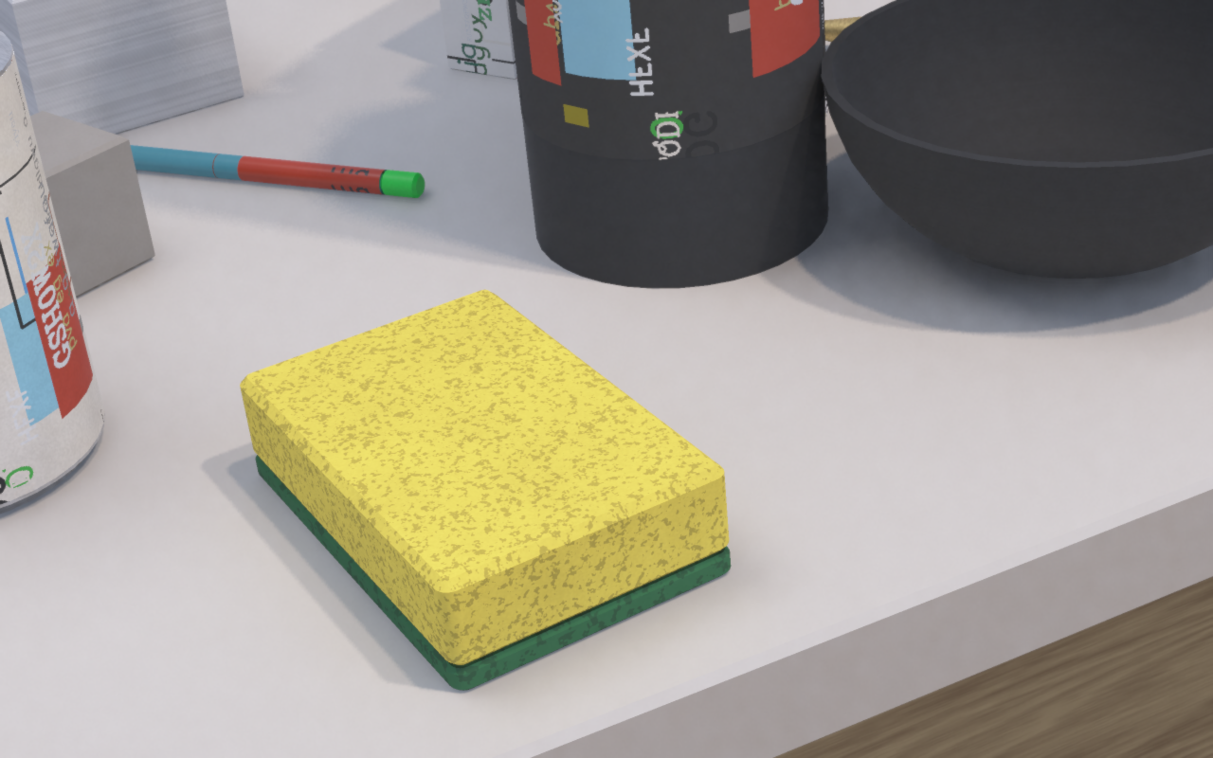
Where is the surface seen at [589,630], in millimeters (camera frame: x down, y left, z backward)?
(54, 4, -436)

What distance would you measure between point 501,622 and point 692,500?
1.95 inches

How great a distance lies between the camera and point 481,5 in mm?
703

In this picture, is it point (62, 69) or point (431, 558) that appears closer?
point (431, 558)

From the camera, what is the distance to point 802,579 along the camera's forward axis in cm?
44.8

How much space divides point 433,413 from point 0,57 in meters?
0.130

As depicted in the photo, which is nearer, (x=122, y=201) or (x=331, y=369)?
(x=331, y=369)

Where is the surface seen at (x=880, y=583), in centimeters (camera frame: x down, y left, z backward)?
(4.5, -6.0, -44.5)

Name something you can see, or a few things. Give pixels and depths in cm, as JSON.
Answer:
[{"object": "bowl", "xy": [1035, 111], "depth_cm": 61.4}, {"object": "sponge", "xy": [486, 484], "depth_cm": 44.0}]

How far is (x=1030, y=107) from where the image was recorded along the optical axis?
61.4cm

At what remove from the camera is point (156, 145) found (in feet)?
2.263

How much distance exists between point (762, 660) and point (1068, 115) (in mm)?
256

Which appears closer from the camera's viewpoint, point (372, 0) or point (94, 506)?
point (94, 506)

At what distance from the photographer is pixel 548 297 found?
1.876ft

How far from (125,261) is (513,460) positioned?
207 mm

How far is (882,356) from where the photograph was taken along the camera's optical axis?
527 millimetres

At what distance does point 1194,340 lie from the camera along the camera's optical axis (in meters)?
0.521

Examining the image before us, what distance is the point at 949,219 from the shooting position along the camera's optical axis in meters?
0.525
